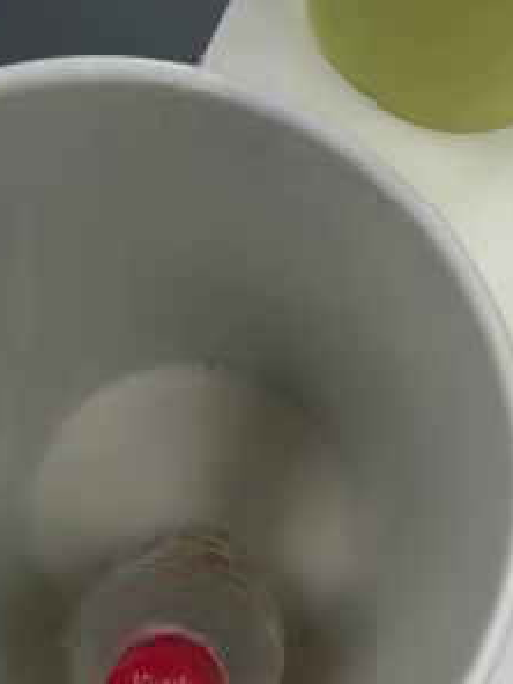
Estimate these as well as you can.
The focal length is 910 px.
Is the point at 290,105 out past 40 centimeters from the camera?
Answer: No
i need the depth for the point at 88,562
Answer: It's roughly 43.2 centimeters from the lens.
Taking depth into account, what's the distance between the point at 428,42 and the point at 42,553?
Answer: Around 28.7 centimeters, point to point.
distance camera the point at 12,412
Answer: Approximately 40.4 centimeters.
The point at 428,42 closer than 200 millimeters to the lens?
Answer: No
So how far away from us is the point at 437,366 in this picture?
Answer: Close to 26.1 centimeters.
